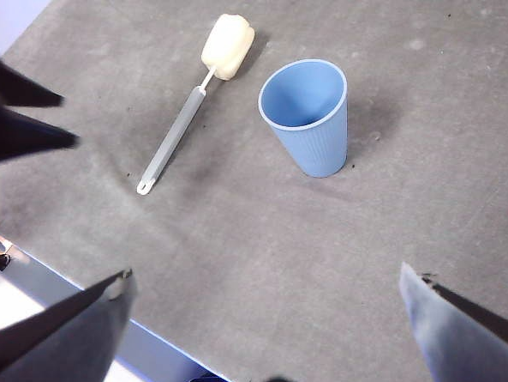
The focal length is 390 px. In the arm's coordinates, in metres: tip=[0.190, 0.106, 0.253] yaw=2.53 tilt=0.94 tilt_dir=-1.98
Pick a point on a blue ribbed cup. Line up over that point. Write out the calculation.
Blue ribbed cup: pixel (302, 100)
Where the gripper would land: (343, 376)
Error right in the image ≈ -0.010 m
Error up in the image ≈ 0.255 m
Image right, in the arm's axes = (cos(yaw), sin(yaw)) = (cos(2.53), sin(2.53)) = (-0.819, 0.574)
Image up, in the arm's axes = (-sin(yaw), cos(yaw)) = (-0.574, -0.819)
Move = error right × image right + error up × image up = -0.010 × (-0.819, 0.574) + 0.255 × (-0.574, -0.819) = (-0.138, -0.215) m
Goal = tip + move = (0.190, 0.106) + (-0.138, -0.215) = (0.052, -0.109) m
Length of the move = √((-0.138)² + (-0.215)²) = 0.255 m
Already lined up (within 0.02 m)? 0.255 ≥ 0.02, so no
